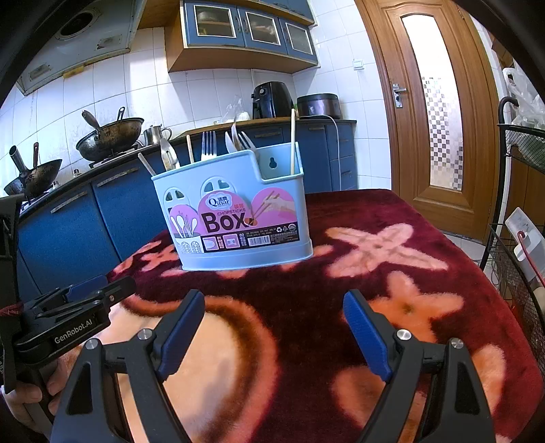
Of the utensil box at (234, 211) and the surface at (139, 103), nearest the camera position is the utensil box at (234, 211).
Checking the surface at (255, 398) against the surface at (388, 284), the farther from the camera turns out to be the surface at (388, 284).
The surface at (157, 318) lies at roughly 184 mm from the camera.
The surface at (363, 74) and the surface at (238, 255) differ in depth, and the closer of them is the surface at (238, 255).
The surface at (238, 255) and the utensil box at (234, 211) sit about 58 mm from each other.
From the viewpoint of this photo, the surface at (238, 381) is 118 mm away.
